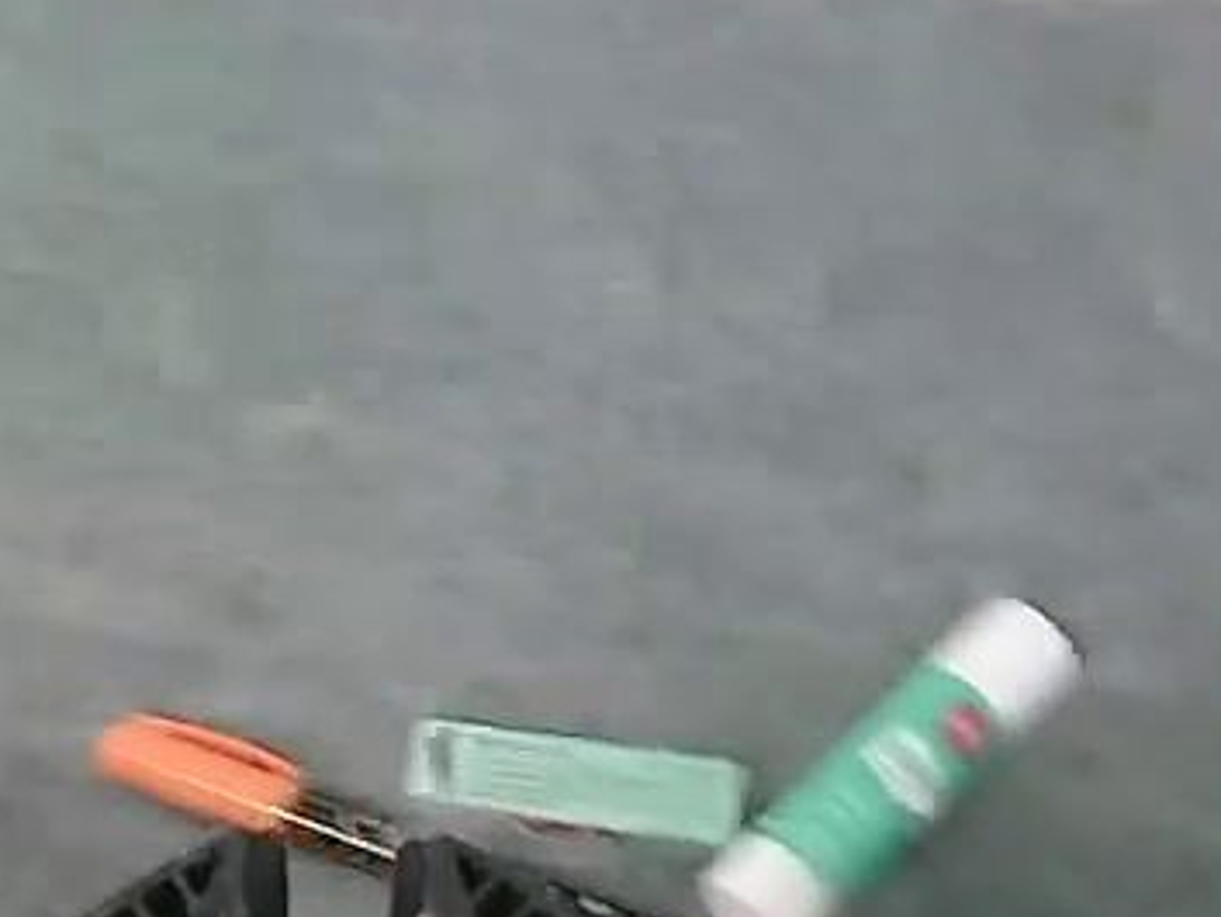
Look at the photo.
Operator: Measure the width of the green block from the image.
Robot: 1.7 cm.
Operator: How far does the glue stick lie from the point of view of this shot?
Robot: 28.3 cm.
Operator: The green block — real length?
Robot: 6.7 cm.
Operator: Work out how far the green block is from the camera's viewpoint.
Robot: 29.4 cm.
